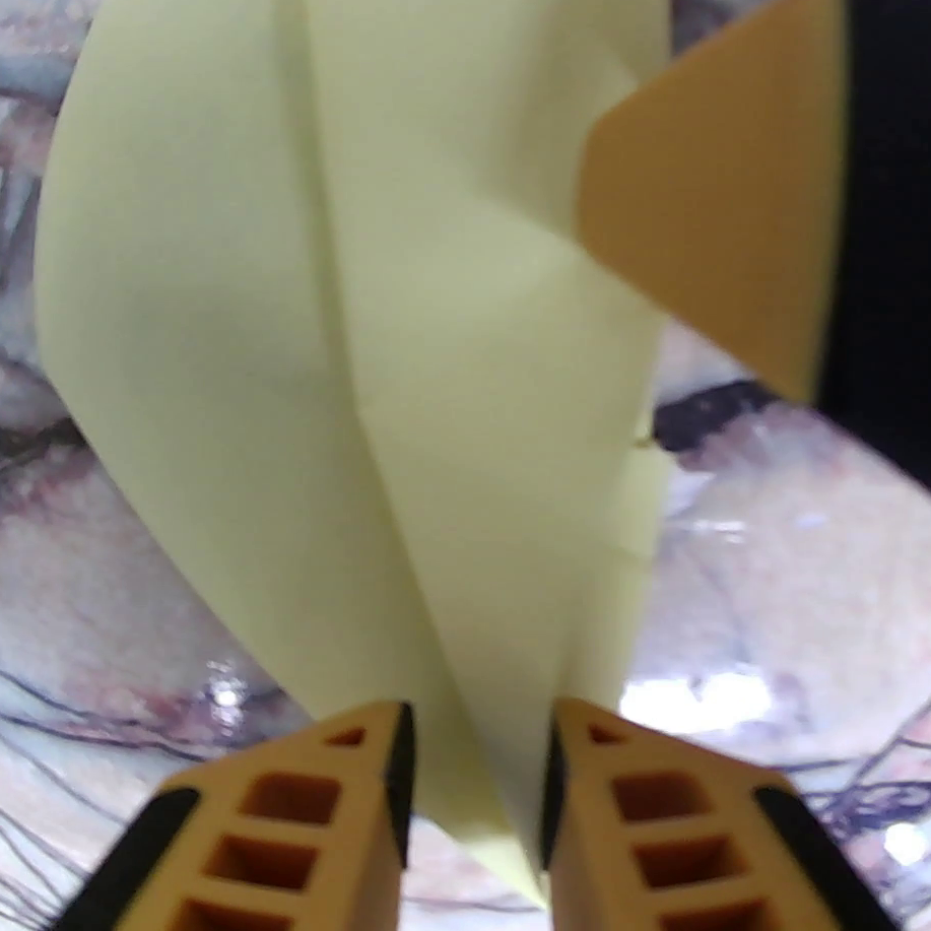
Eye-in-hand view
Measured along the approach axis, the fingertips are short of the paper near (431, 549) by 16 millimeters.
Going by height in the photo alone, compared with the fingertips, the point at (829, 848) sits lower.
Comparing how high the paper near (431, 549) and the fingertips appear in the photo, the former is higher.
